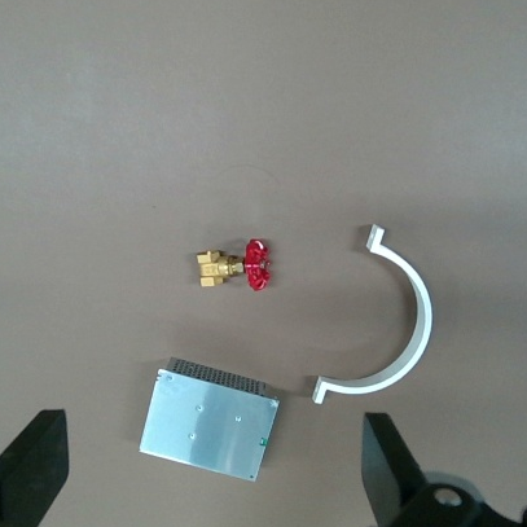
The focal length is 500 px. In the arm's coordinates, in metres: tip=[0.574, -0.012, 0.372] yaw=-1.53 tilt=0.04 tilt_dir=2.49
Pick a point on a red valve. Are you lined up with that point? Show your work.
Red valve: pixel (258, 263)
Spot straight below the gripper: (245, 273)
Error right in the picture ≈ 0.013 m
Error up in the picture ≈ 0.008 m
Picture right, in the arm's axes = (cos(yaw), sin(yaw)) = (cos(-1.53), sin(-1.53)) = (0.041, -0.999)
Picture up, in the arm's axes = (-sin(yaw), cos(yaw)) = (0.999, 0.041)
Move = error right * picture right + error up * picture up = 0.013 * (0.041, -0.999) + 0.008 * (0.999, 0.041) = (0.009, -0.013) m
Goal = tip + move = (0.574, -0.012) + (0.009, -0.013) = (0.583, -0.025) m
Distance to move = sqrt(0.009^2 + (-0.013)^2) = 0.016 m
Lined up (within 0.02 m)? 0.016 < 0.02, so yes
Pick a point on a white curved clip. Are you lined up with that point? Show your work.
White curved clip: pixel (390, 374)
Spot straight below the gripper: (245, 273)
Error right in the picture ≈ 0.151 m
Error up in the picture ≈ -0.117 m
Picture right, in the arm's axes = (cos(yaw), sin(yaw)) = (cos(-1.53), sin(-1.53)) = (0.041, -0.999)
Picture up, in the arm's axes = (-sin(yaw), cos(yaw)) = (0.999, 0.041)
Move = error right * picture right + error up * picture up = 0.151 * (0.041, -0.999) + (-0.117) * (0.999, 0.041) = (-0.111, -0.156) m
Goal = tip + move = (0.574, -0.012) + (-0.111, -0.156) = (0.463, -0.168) m
Distance to move = sqrt((-0.111)^2 + (-0.156)^2) = 0.191 m
Lined up (within 0.02 m)? 0.191 >= 0.02, so no
